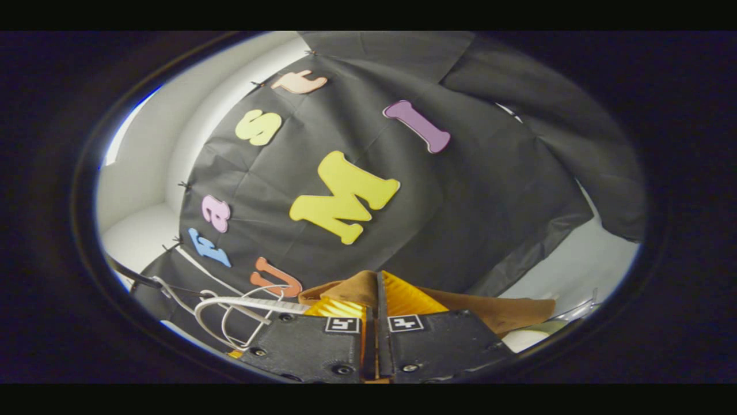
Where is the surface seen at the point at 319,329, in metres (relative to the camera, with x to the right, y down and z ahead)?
(-0.022, 0.059, 0.064)

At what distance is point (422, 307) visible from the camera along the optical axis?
3.56 inches

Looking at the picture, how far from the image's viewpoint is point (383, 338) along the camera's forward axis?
0.062 m

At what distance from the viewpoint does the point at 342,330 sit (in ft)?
0.209

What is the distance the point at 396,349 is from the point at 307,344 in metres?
0.035

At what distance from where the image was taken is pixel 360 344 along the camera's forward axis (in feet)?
0.185

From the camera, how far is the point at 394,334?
61mm

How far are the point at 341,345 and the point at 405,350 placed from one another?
2.5 cm

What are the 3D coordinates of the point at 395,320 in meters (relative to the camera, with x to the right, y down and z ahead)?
(0.012, 0.056, 0.070)

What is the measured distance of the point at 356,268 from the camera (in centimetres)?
61.4

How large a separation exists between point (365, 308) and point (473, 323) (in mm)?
58

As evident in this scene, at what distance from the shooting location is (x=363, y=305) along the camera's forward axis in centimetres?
9.2

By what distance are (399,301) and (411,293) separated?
0.012 m

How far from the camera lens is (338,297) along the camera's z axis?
0.099 m

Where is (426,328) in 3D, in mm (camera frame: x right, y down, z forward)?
(25, 57, 62)

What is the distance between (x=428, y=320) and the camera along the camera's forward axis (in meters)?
0.067
